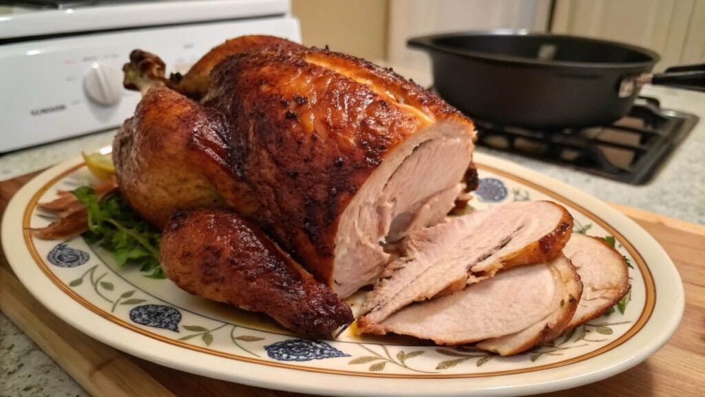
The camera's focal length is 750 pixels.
Question: Need the closer of the gas burner at x=600, y=143 and the slice of turkey breast at x=466, y=254 to the camera.
a. the gas burner
b. the slice of turkey breast
Answer: b. the slice of turkey breast

Question: Camera distance of the parsley sprig at x=121, y=231?
a. 51cm
b. 25cm
c. 12cm
Answer: a. 51cm

Question: What is the Euclidean distance between the slice of turkey breast at x=466, y=254 and the gas burner at x=600, y=143?
a. 31cm
b. 16cm
Answer: a. 31cm

